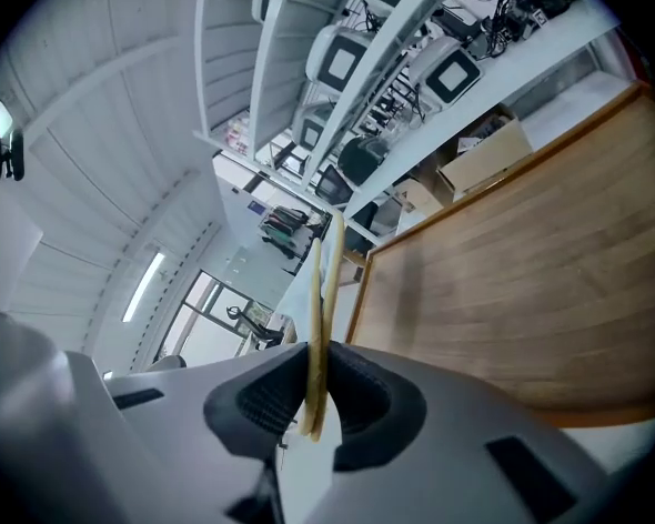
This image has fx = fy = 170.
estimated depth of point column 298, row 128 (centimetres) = 89.5
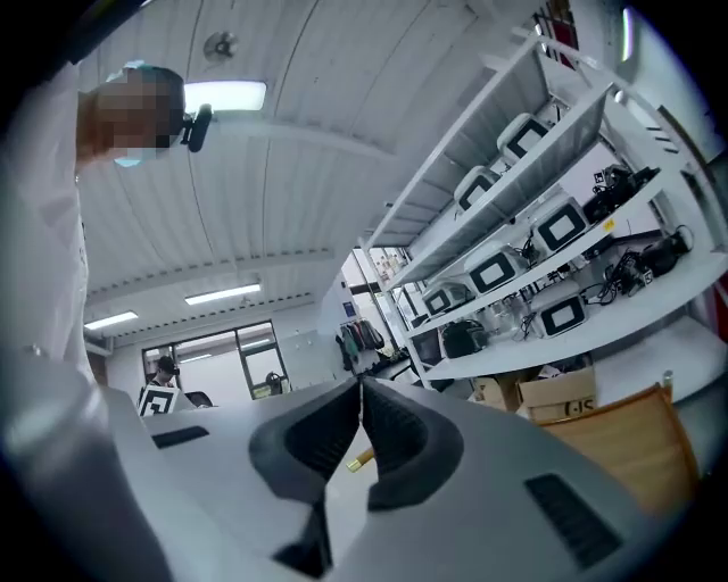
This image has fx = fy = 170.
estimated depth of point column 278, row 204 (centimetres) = 178.4
